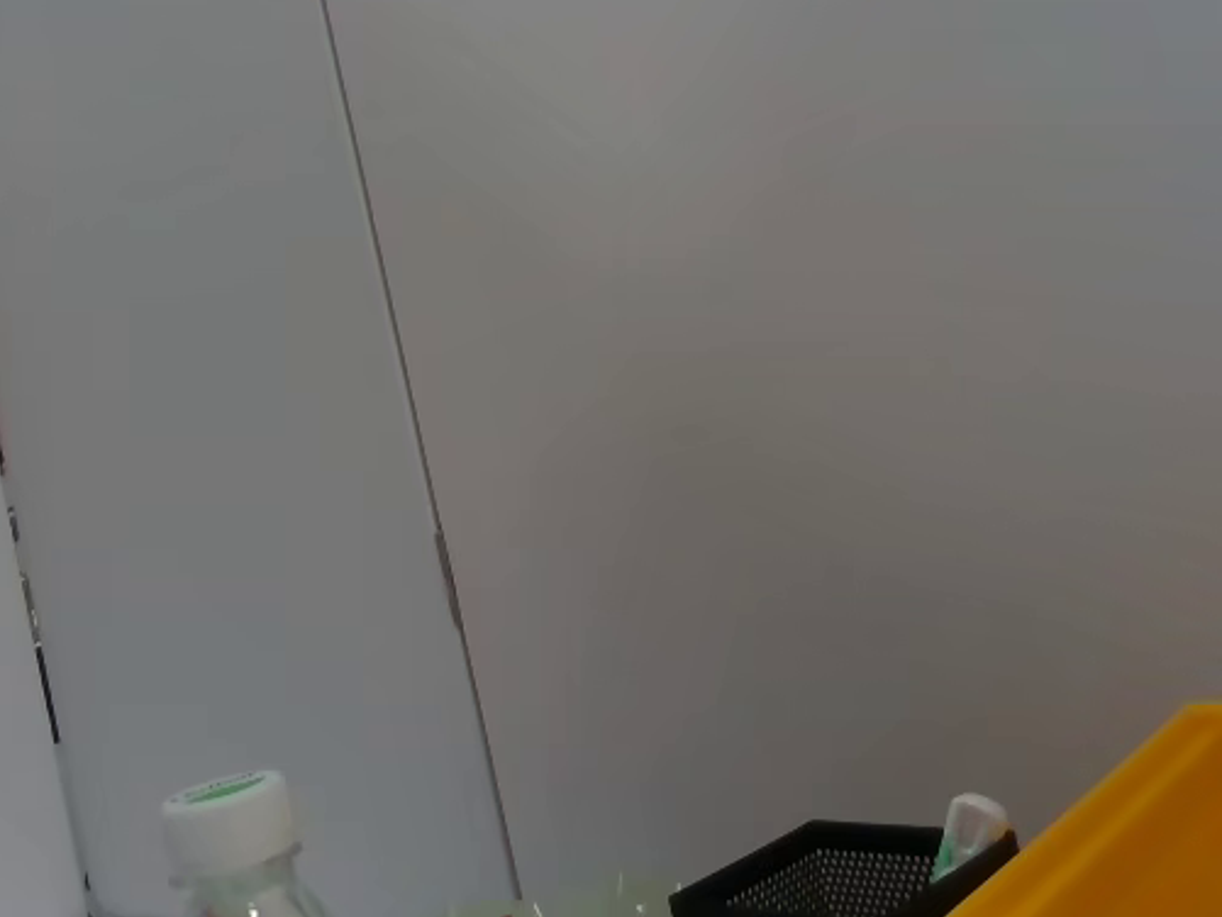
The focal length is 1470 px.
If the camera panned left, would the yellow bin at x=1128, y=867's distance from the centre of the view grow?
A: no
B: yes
B
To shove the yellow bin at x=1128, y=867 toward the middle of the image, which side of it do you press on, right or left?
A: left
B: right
B
